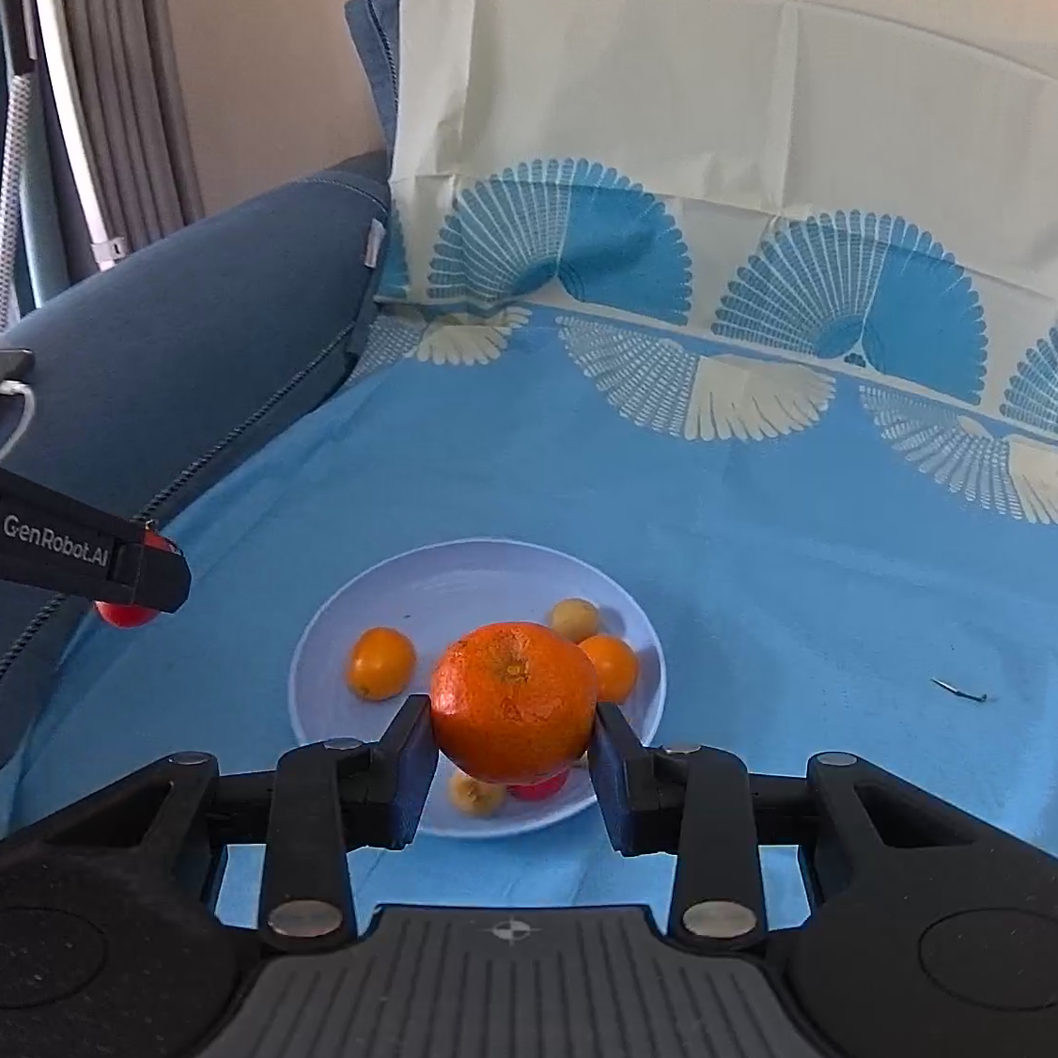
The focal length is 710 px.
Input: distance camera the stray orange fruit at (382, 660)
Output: 14.2 inches
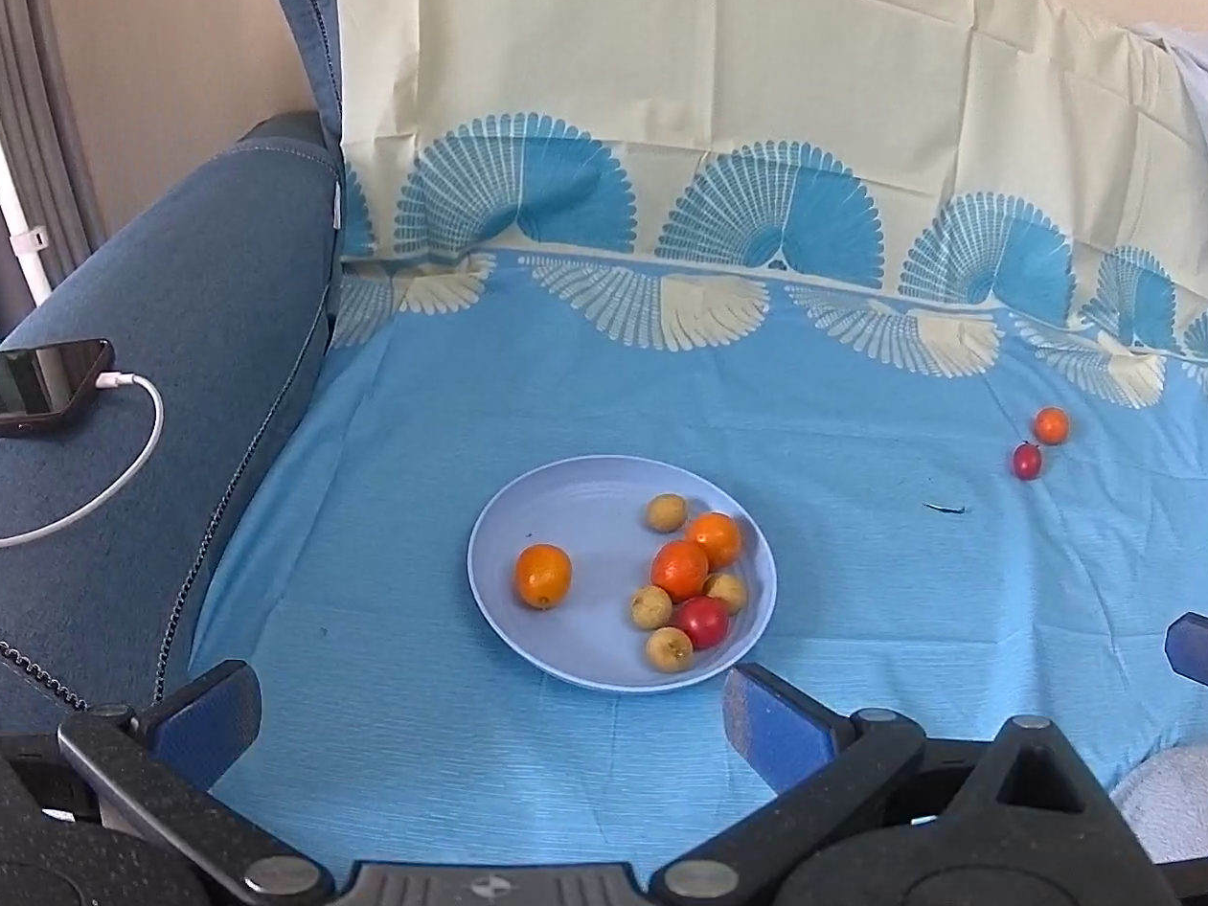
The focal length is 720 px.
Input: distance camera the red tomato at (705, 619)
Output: 16.0 inches
